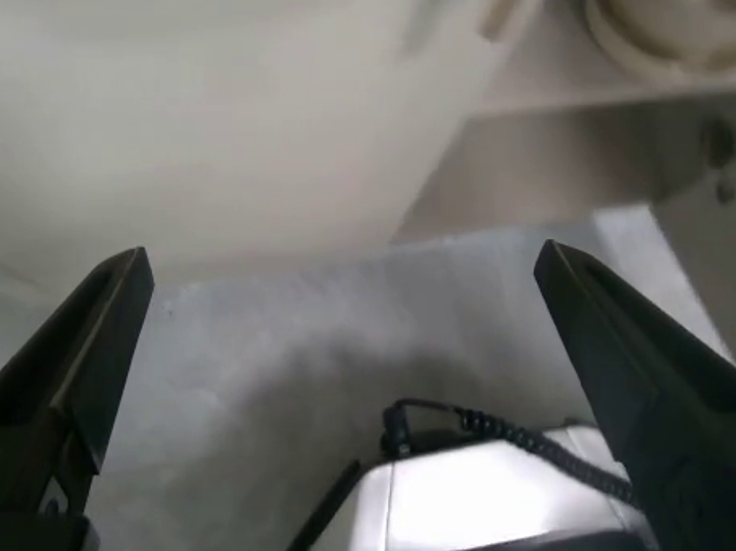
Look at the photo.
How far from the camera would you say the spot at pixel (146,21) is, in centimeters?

~23 cm

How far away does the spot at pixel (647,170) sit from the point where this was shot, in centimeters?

~77 cm

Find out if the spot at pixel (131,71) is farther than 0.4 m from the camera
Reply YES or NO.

NO

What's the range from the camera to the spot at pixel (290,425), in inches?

~28 in

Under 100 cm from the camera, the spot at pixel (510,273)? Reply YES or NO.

YES

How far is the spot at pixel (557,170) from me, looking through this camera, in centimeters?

~77 cm

